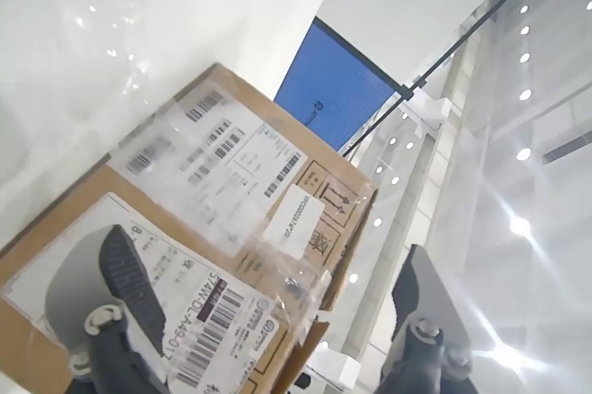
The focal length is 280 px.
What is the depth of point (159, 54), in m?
0.148
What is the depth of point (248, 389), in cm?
16.0
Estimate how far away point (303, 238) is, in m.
0.190
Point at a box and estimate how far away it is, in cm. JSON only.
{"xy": [243, 213], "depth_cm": 18.2}
